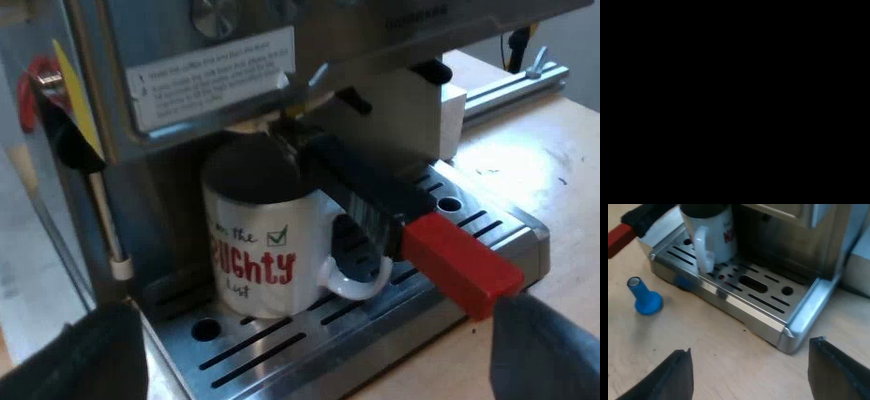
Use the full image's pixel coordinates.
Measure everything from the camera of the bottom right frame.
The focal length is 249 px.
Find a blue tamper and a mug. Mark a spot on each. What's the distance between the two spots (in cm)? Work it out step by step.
Blue tamper: pixel (645, 298), depth: about 44.2 cm
Mug: pixel (712, 235), depth: about 39.2 cm
Gap in the image plane: about 15.8 cm
Depth gap = 44.2 - 39.2 = 5.0 cm
Distance = sqrt(gap in the image plane^2 + depth gap^2) = sqrt(15.8^2 + 5.0^2) = 16.6 cm
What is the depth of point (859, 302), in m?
0.443
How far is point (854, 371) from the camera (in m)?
0.082
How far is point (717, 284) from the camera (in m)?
0.422
